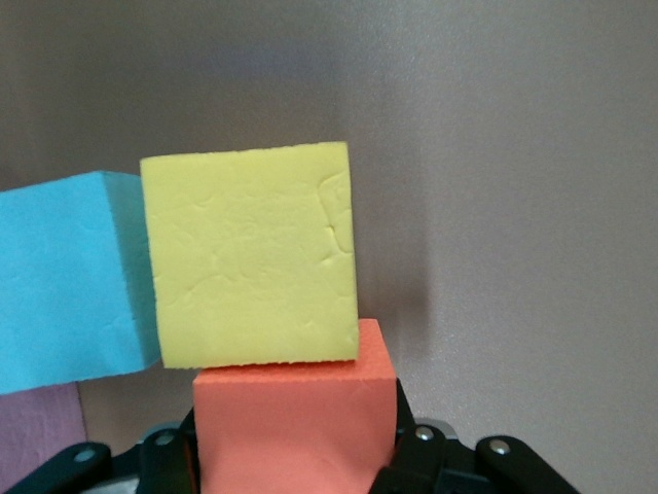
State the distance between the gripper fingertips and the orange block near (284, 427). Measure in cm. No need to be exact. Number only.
5

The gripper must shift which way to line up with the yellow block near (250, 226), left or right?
left

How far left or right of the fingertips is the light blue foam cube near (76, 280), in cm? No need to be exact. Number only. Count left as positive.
6

